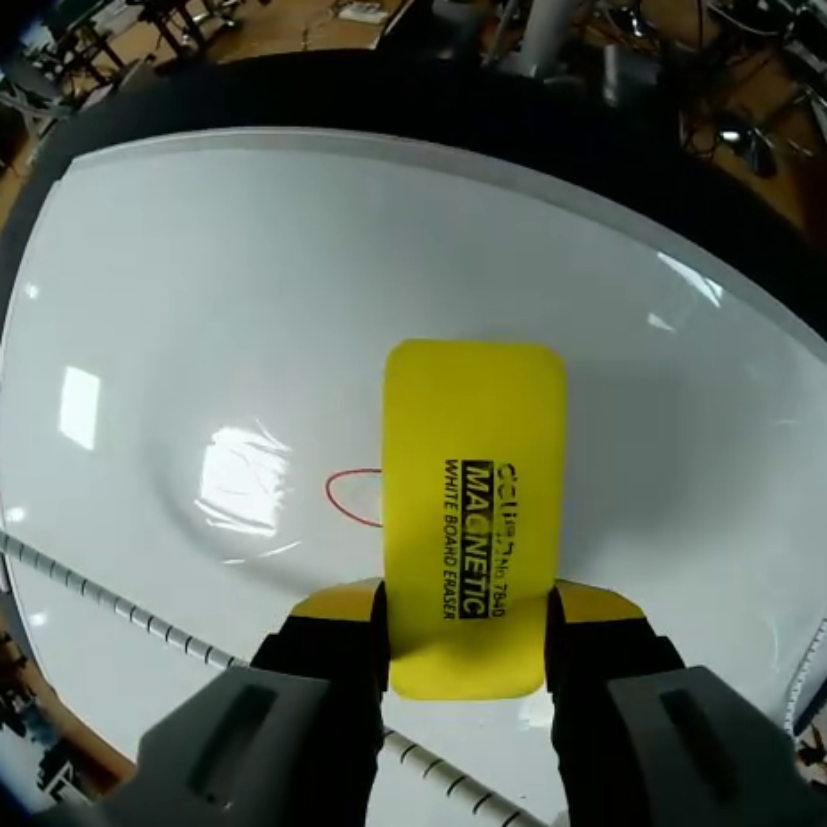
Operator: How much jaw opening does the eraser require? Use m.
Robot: about 0.043m
